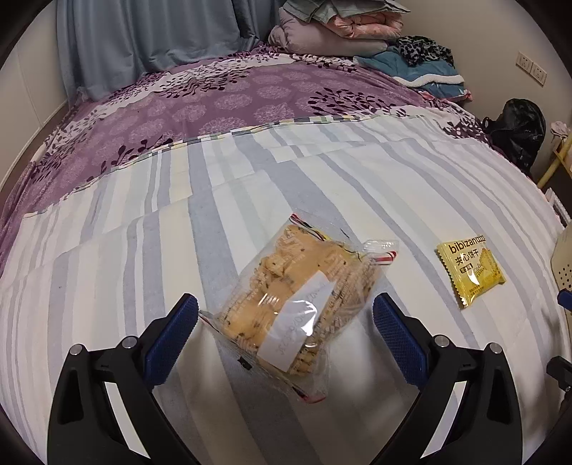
how far away is point (274, 142) from the camera in this shot -> 345 millimetres
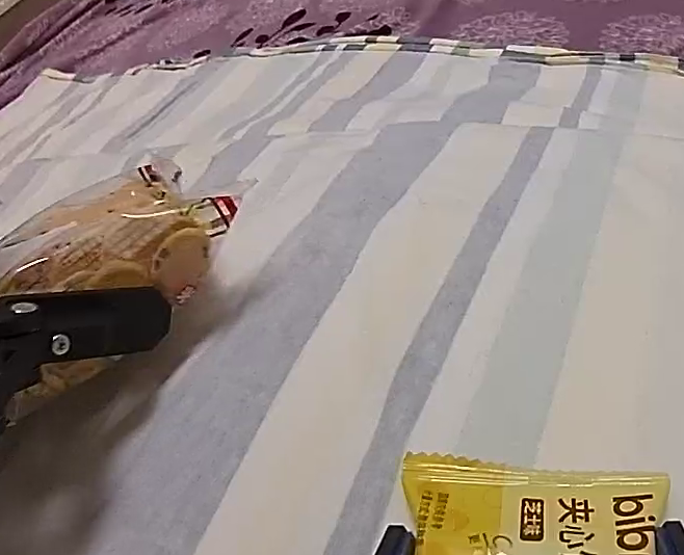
how far away is point (387, 412) from the camera in this shot -> 157 millimetres
